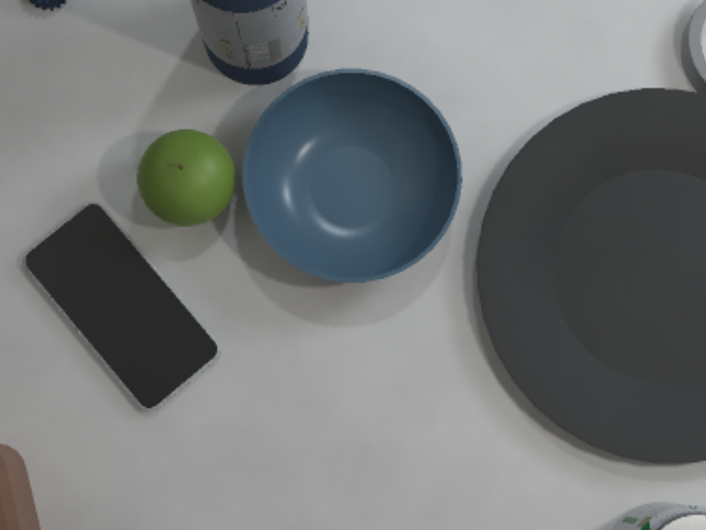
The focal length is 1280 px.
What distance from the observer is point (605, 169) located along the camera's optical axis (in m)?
0.91

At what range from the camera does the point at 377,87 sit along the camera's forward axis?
892 mm

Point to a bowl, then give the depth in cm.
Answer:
[353, 175], 90.9 cm

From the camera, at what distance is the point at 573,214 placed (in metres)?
0.91

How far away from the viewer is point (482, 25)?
93.2cm

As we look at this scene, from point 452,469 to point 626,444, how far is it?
0.394ft

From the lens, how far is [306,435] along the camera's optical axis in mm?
885

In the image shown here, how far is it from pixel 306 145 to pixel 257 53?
86 millimetres

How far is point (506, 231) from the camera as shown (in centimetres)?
89.4

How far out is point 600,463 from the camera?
2.902 ft

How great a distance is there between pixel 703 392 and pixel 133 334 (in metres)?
0.40

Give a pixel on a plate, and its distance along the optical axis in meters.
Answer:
(663, 276), 0.901 meters

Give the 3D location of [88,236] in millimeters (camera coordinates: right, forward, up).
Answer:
(-183, 896, 20)

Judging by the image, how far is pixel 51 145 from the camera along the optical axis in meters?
0.91

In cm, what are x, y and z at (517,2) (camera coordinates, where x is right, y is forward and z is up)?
(12.1, 93.5, 19.3)
